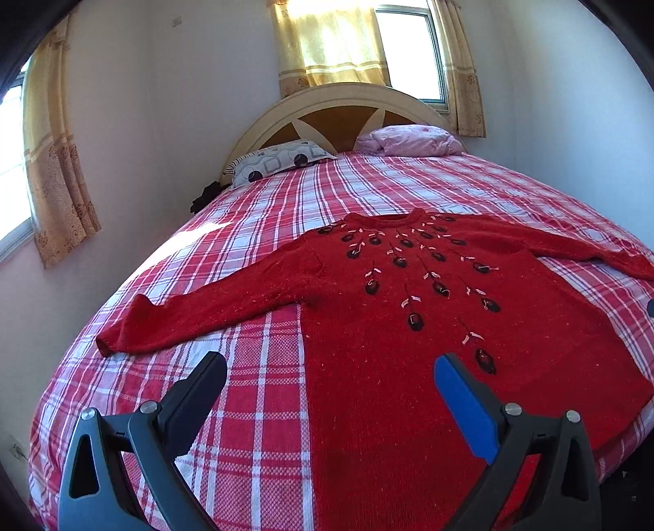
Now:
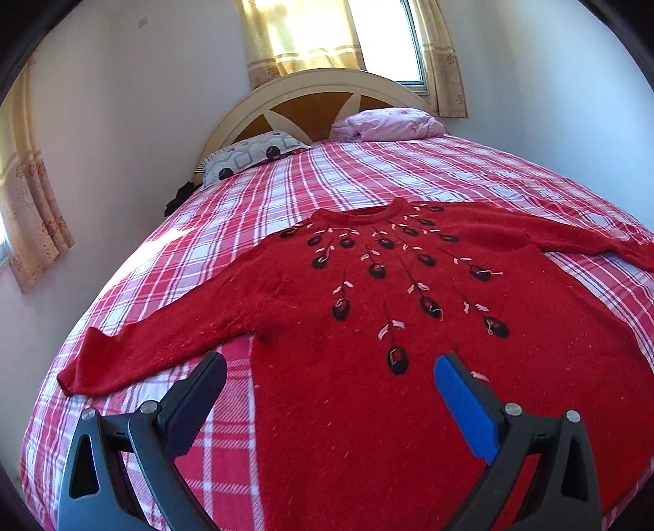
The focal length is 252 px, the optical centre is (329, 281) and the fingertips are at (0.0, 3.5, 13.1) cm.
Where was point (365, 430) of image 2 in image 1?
[393, 365]
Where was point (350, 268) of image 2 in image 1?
[378, 259]
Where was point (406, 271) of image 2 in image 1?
[423, 264]
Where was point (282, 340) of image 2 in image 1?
[326, 305]
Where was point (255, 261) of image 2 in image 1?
[296, 250]
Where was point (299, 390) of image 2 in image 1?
[341, 339]
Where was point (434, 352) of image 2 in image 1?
[443, 318]
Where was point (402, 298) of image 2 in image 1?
[419, 282]
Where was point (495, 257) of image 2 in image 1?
[494, 258]
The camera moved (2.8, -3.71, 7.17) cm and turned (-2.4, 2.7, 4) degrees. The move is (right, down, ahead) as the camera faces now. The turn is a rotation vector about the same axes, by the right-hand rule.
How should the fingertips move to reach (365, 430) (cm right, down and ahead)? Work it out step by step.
Match in image 1: (393, 365)
Lens distortion: too large to triangulate
Depth by eye ≈ 14.9 cm
Right of the camera ≈ 2.5 cm
Down from the camera ≈ 10.1 cm
Offset = (right, down, depth) - fingertips = (2.5, 10.1, 14.9) - (0.0, 3.5, 13.1) = (2.5, 6.6, 1.8) cm
Would closing now pinch that exact spot? no
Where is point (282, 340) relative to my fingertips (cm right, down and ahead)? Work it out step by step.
Match in image 1: (326, 305)
Lens distortion: small
Without the rotation = (326, 305) rotated by (2.4, -2.7, -4) degrees = (315, 295)
Disparity in y = 295 - 340 = -45 px
Pixels from centre = 295 - 281 = 14 px
Depth = (focal length * move down - pixels from centre * move ahead) / disparity = (252 * (-3.71) - 14 * 7.17) / (-45) = (-934.92 - 100.38) / (-45) = -1035.3 / (-45) = 23.0 cm
Right of the camera = (x - centre x) * depth / focal length = (282 - 329) * 23.0 / 252 = -4.3 cm
Down from the camera = (y - centre y) * depth / focal length = (340 - 281) * 23.0 / 252 = 5.4 cm
Offset = (right, down, depth) - fingertips = (-4.3, 5.4, 23.0) - (0.0, 3.5, 13.1) = (-4.3, 1.9, 9.9) cm
Would closing now pinch that exact spot? no
